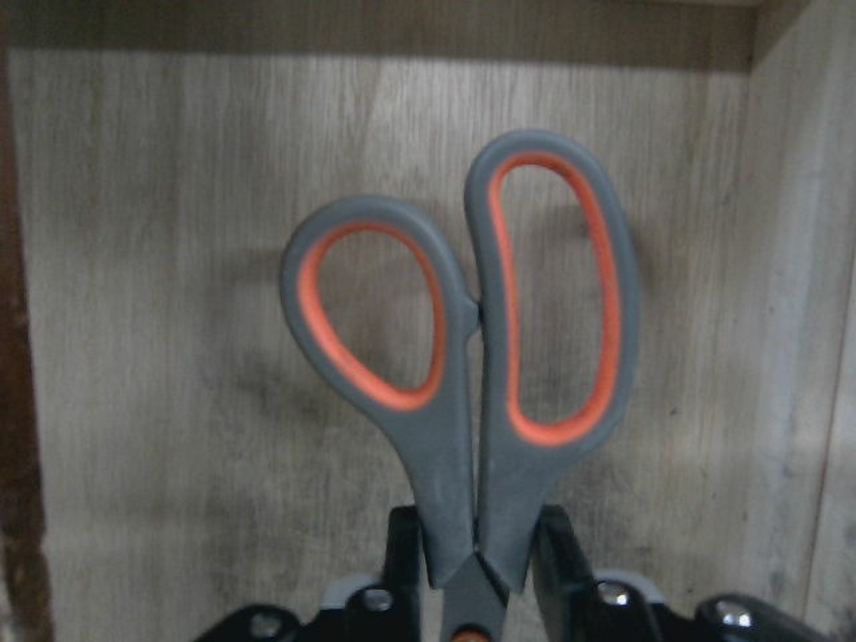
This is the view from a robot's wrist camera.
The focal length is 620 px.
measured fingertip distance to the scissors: 0.8 inches
